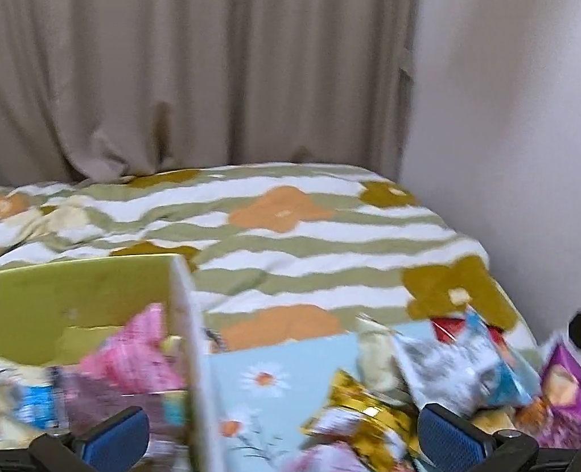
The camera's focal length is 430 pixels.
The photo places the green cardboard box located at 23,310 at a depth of 356 millimetres.
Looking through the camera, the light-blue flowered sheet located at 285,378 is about 418 millimetres away.
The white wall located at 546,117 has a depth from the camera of 862 millimetres.
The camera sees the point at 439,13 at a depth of 1162 millimetres.
